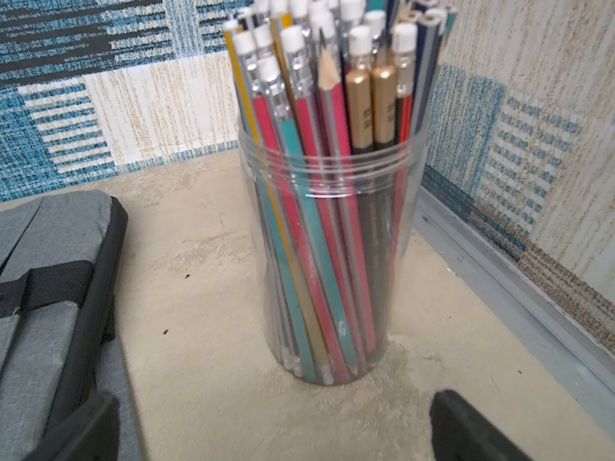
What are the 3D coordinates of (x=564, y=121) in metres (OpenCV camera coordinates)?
(0.190, -0.077, 0.273)

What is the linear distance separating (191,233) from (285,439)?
197mm

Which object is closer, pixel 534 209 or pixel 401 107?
pixel 401 107

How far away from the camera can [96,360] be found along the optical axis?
219 mm

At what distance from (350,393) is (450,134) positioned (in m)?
0.285

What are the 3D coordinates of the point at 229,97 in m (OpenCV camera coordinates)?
(-0.106, -0.166, 0.443)

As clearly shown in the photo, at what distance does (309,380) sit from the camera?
214mm

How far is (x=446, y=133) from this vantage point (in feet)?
1.277

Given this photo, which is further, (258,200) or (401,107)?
(258,200)

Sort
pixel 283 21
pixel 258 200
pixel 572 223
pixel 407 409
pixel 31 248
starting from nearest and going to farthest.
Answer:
1. pixel 283 21
2. pixel 258 200
3. pixel 407 409
4. pixel 31 248
5. pixel 572 223

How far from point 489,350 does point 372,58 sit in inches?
7.88

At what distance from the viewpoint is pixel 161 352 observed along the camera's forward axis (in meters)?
0.229

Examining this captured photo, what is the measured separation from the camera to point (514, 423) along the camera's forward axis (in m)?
0.202

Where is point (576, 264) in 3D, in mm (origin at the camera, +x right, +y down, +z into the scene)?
(212, 25, 294)

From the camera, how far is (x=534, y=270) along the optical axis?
331mm

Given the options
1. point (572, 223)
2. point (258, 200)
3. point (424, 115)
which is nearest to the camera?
point (424, 115)

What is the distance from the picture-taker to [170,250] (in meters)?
0.304

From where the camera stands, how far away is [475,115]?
347 mm

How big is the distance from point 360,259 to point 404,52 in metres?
0.083

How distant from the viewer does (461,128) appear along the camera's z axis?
0.366 meters

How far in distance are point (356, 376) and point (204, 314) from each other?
0.384 ft

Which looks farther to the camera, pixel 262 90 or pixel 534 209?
pixel 534 209

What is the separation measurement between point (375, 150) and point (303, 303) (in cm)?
8.7
